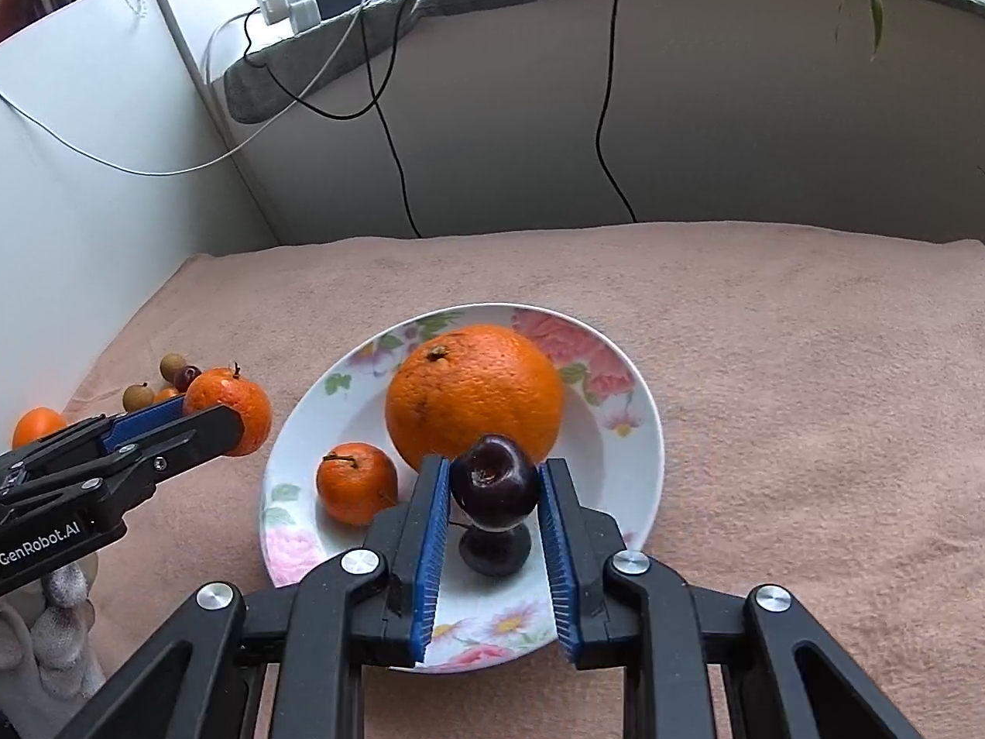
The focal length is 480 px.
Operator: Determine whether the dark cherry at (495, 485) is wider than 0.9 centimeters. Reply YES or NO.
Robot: YES
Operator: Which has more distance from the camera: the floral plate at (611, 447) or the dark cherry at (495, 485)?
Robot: The floral plate
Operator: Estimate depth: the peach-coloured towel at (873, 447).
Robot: 16.1 centimeters
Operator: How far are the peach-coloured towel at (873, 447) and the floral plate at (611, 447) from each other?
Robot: 12.8 centimeters
